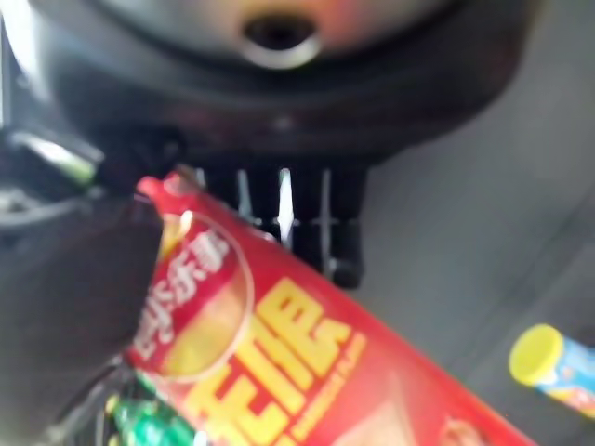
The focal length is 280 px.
Operator: Let me know whether the surface at column 442, row 221 is farther from the camera than 70 cm.
Robot: Nope
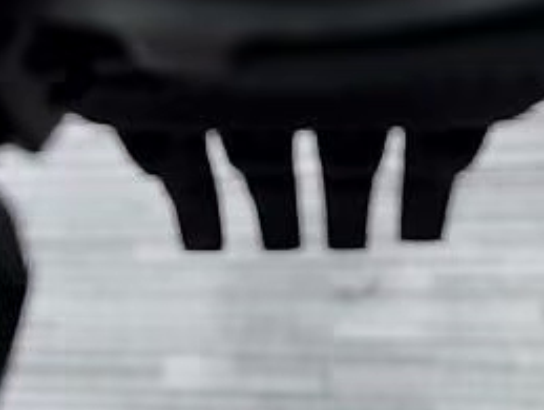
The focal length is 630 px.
Operator: Let me know whether the surface at column 152, row 68 is farther from the camera than 20 cm.
Robot: Nope
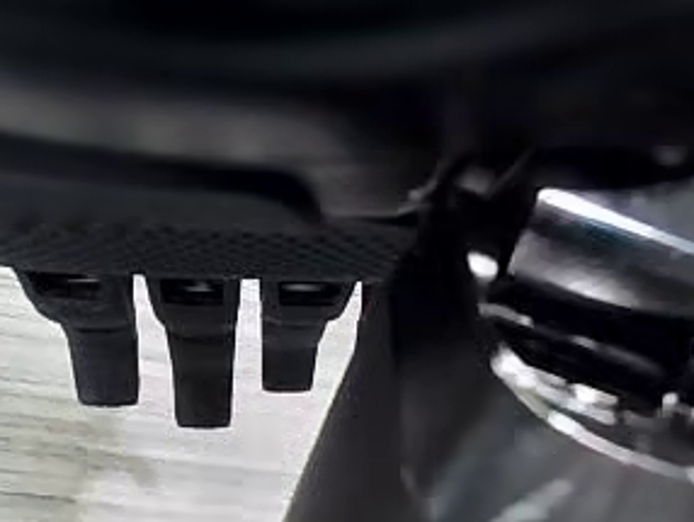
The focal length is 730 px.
Operator: Let me know whether the surface at column 374, row 469 is farther from the camera than 4 cm.
Robot: Yep
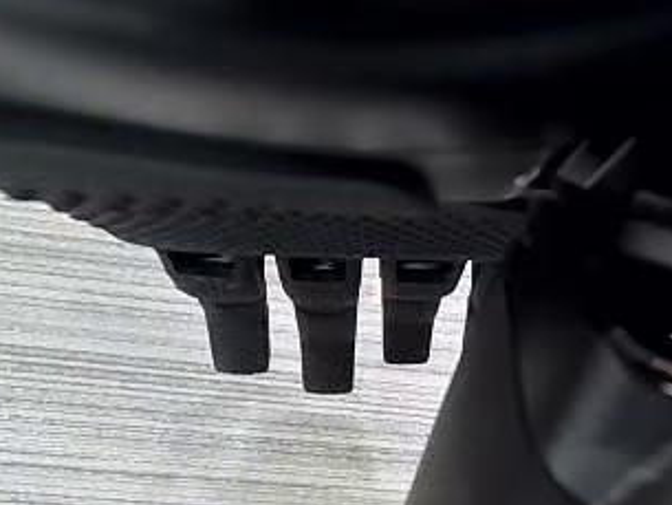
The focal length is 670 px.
Operator: Let me know whether the surface at column 591, row 473 is farther from the camera than 9.7 cm.
Robot: Nope
